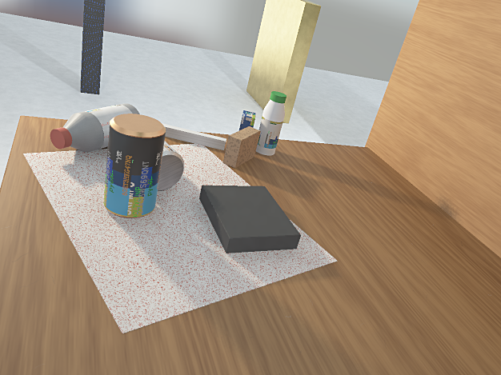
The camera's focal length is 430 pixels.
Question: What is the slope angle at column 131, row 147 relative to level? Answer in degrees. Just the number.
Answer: 90

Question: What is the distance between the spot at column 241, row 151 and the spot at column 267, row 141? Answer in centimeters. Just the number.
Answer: 9.6

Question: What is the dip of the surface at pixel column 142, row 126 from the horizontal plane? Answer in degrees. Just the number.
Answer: 0

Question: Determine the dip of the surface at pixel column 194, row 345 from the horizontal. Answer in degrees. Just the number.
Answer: 0

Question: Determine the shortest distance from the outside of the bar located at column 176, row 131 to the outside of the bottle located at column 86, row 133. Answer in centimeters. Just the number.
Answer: 5.9

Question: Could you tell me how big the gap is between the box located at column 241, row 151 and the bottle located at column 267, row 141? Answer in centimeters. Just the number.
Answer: 2.7

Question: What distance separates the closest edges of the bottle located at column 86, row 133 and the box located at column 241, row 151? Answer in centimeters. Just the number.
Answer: 14.7

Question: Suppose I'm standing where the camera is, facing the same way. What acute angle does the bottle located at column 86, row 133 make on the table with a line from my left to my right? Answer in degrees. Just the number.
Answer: 60

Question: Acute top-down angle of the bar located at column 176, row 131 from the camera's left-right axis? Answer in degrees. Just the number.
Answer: 4

